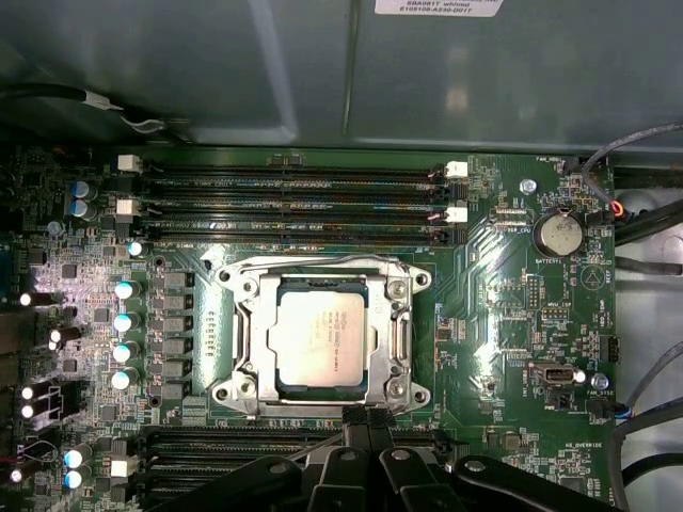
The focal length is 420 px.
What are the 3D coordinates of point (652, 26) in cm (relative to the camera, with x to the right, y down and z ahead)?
(8.0, -6.0, 10.7)

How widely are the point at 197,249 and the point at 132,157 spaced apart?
0.162ft

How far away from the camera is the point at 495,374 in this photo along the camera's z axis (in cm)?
20.2

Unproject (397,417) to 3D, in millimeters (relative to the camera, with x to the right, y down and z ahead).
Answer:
(27, 75, 201)

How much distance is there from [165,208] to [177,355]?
7.0cm

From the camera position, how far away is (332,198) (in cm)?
20.1

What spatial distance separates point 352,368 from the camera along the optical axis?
193mm

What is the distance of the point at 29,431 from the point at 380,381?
0.166 m

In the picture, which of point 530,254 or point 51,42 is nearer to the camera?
point 51,42

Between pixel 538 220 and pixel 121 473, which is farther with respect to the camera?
pixel 538 220

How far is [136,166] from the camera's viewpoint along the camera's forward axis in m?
0.187

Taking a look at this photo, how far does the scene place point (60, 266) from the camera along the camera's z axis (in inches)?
7.89

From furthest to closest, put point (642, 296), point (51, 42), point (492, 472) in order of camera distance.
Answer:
point (642, 296)
point (51, 42)
point (492, 472)

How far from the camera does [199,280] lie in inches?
7.93

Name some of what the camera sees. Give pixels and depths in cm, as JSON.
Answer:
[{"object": "cpu cover", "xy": [400, 336], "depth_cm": 19.6}, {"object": "green circuit board", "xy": [512, 321], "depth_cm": 20.4}]

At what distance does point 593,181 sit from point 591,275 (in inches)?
1.81

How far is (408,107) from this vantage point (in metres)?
0.161

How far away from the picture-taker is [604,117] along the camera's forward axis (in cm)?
16.7
